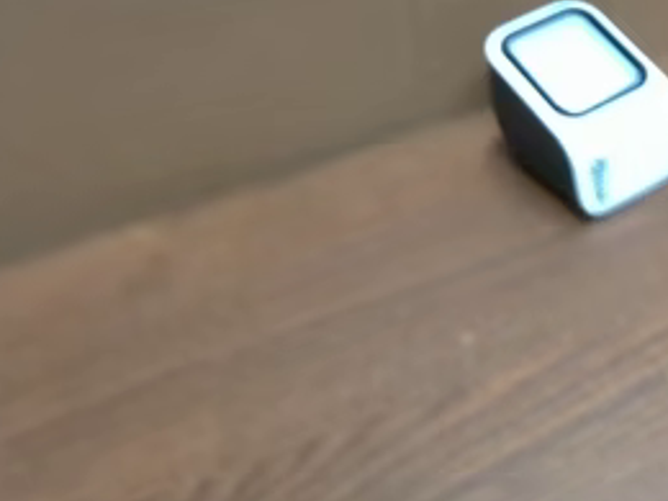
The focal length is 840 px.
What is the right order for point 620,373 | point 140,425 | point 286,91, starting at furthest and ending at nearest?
point 286,91 → point 140,425 → point 620,373

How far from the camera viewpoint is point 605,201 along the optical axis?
519 mm

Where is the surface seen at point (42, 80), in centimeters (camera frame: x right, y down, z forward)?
(-19.6, -11.5, 60.1)

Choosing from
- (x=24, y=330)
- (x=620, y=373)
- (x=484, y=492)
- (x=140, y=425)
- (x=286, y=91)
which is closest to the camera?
(x=484, y=492)

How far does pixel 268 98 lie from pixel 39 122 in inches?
6.27

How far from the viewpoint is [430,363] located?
47.3 cm

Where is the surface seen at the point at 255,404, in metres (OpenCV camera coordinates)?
(-0.043, 0.088, 0.485)

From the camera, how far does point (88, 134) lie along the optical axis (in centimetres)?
63.0

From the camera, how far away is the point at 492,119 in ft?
2.10

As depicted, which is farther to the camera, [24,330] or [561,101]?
[24,330]

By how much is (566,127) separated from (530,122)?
0.03m

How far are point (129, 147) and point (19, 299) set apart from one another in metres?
0.13

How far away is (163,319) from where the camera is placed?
0.56 metres

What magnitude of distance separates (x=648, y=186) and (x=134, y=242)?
0.37 metres

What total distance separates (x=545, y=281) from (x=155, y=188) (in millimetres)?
319

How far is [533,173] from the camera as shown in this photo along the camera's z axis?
57.8 centimetres

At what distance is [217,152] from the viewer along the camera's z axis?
65.4 centimetres

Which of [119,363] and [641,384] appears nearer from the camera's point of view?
[641,384]

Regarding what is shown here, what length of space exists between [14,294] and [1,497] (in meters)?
0.18

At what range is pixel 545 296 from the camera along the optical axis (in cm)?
48.8

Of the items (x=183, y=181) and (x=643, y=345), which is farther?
(x=183, y=181)

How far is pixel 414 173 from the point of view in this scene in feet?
2.01

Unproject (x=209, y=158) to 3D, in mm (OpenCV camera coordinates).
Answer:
(-92, -70, 656)
